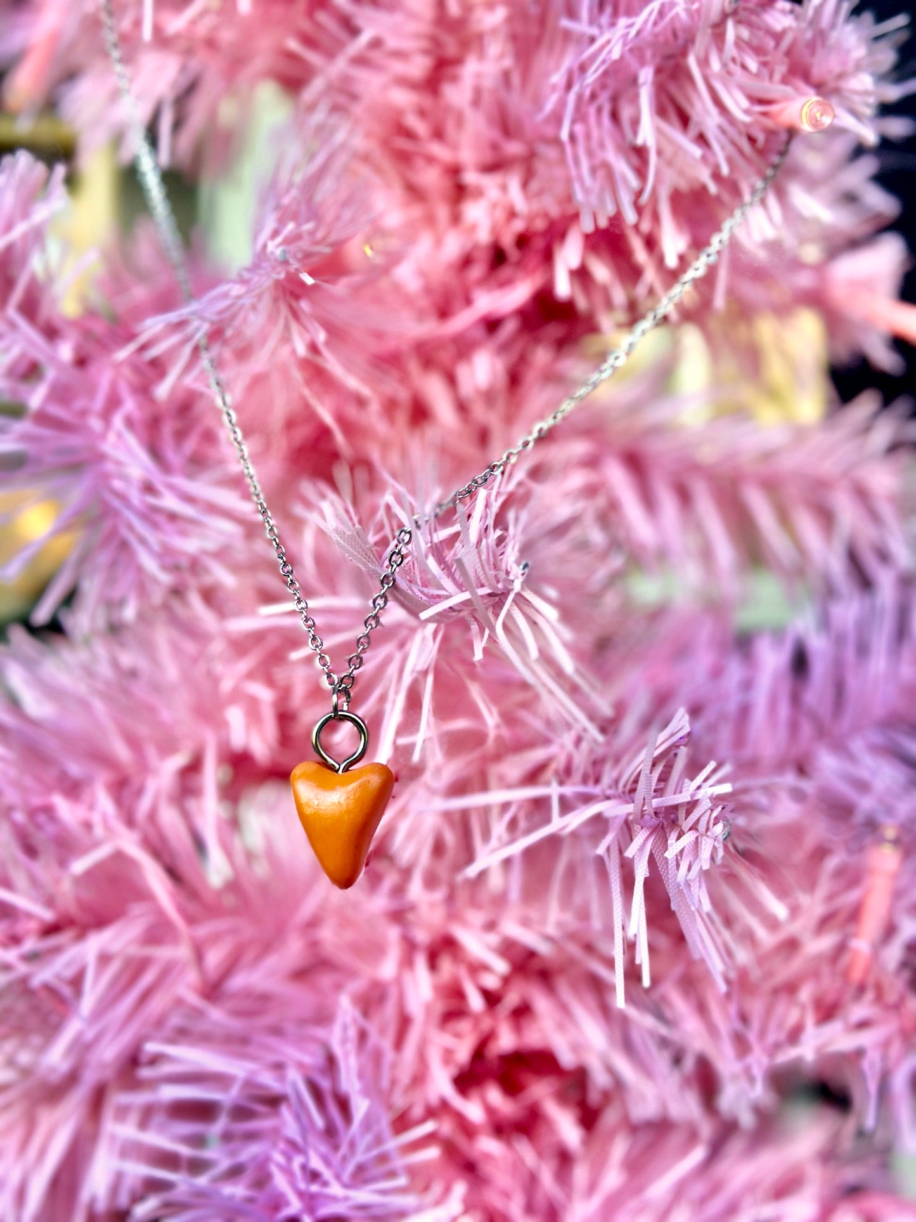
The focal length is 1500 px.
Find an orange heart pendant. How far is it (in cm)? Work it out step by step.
Position in the image: (341, 805)
Edges: (341, 711), (341, 888)
Apparent size = 888 - 711 = 177 px
Physical size ≈ 2.4 cm
Distance = focal length × physical size / apparent size = 1500 × 2.4 / 177 = 20.3 cm
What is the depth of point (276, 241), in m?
0.206
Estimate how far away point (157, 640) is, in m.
0.248
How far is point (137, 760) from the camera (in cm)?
25.1
